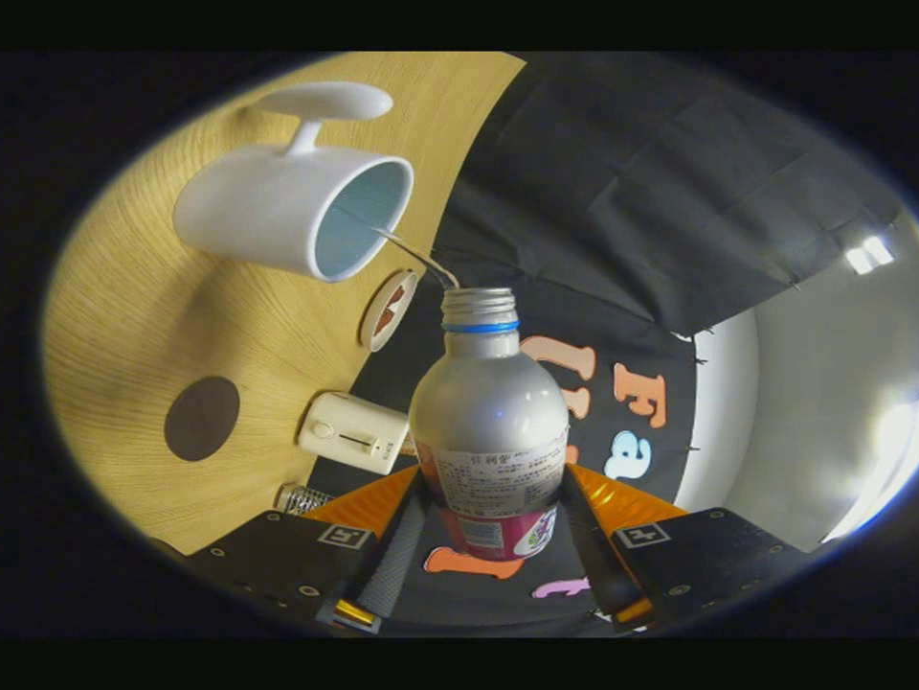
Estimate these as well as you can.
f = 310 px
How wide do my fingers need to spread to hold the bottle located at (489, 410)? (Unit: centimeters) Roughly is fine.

It's about 6 cm across.

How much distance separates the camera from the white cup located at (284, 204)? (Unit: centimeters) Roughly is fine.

Somewhere near 7 cm.

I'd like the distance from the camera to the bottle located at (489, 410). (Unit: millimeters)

101 mm.

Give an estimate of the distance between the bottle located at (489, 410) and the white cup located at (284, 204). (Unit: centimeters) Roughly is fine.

Somewhere around 10 cm.

